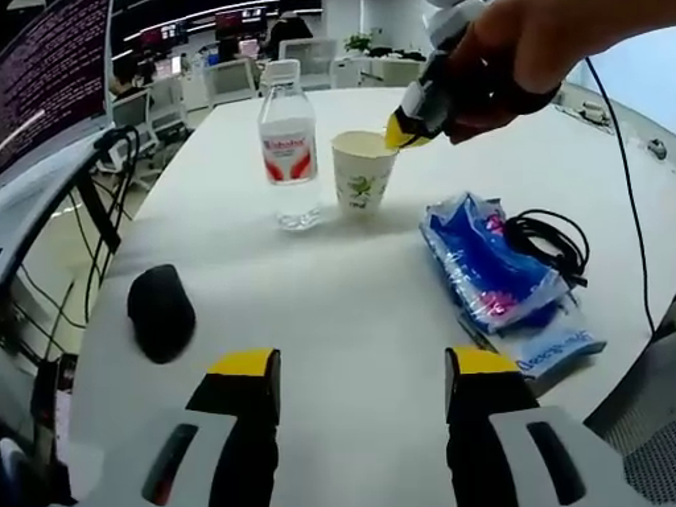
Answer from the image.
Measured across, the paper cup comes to 6 centimeters.
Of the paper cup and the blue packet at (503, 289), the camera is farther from the paper cup.
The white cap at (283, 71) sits 21 centimeters from the camera.
